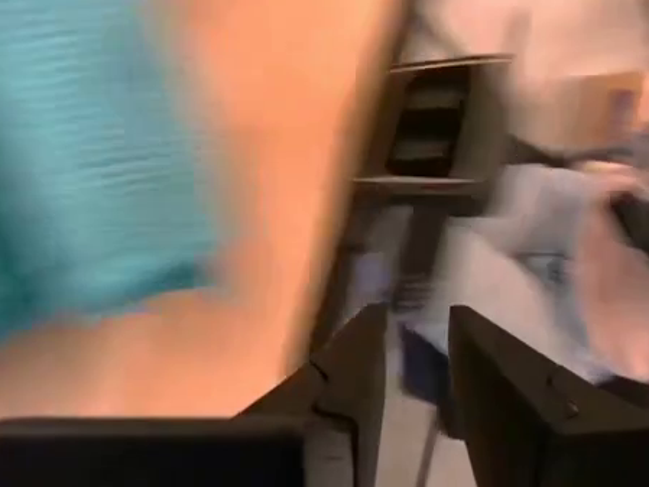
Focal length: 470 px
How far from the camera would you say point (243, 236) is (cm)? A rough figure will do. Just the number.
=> 15
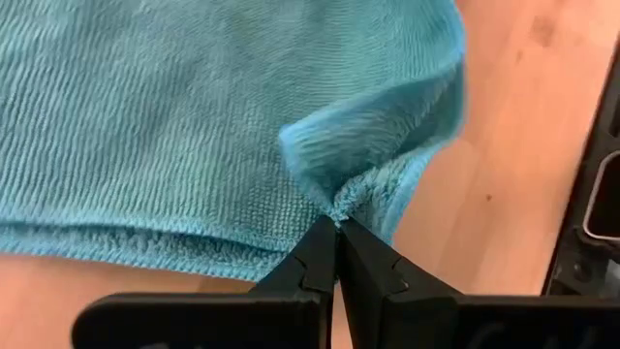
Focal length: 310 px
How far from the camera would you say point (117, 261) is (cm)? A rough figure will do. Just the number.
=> 11
